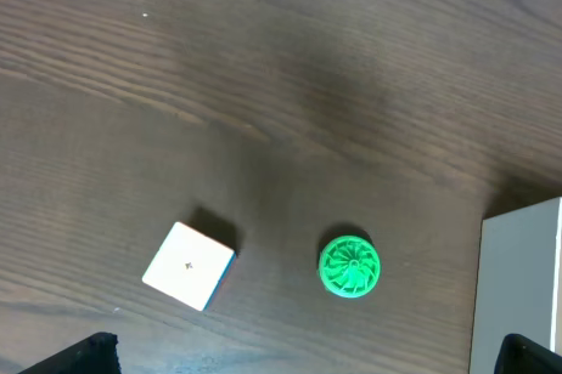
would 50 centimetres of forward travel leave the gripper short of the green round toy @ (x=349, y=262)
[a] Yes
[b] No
b
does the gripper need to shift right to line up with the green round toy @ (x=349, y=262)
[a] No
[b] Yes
b
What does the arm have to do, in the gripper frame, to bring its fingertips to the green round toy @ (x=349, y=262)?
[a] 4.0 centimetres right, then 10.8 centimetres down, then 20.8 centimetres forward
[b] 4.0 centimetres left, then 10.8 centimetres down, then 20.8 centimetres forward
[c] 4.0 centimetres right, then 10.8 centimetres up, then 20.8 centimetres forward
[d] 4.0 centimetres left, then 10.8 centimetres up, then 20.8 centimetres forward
a
